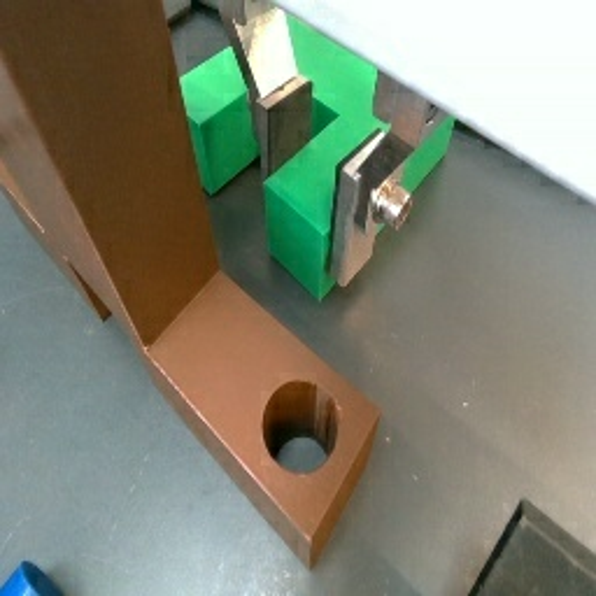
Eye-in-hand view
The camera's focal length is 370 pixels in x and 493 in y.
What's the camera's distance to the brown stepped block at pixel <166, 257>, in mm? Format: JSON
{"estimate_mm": 97}
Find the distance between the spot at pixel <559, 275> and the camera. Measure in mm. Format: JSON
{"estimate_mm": 151}
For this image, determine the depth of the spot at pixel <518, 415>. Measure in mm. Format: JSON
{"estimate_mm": 123}
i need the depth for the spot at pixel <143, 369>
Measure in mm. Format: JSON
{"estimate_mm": 138}
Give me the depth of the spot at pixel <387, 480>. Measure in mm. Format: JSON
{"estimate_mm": 115}
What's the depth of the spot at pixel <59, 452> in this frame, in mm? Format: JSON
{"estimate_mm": 123}
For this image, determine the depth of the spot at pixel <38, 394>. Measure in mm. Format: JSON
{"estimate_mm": 134}
